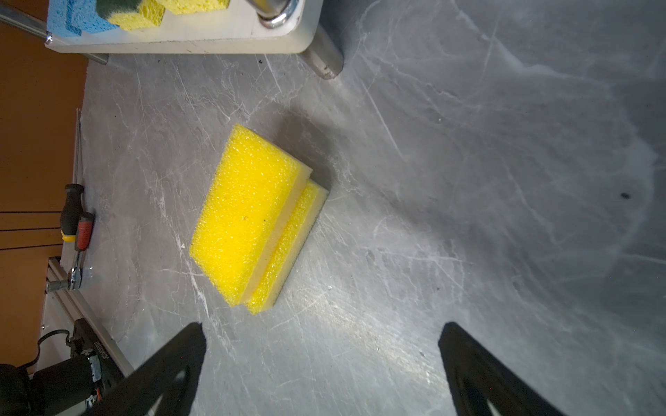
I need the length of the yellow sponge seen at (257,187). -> 4.5 in
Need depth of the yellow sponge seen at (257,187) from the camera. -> 6.5 in
